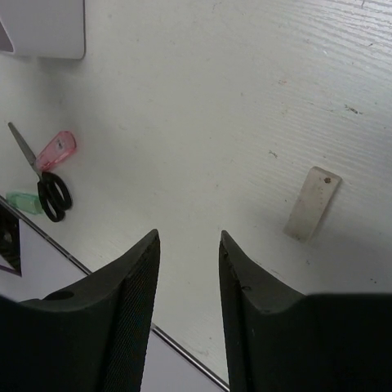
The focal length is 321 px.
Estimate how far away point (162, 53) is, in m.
0.272
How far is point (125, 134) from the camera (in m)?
0.323
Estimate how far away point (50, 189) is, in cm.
41.7
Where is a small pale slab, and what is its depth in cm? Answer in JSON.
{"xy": [313, 205], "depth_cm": 22.3}
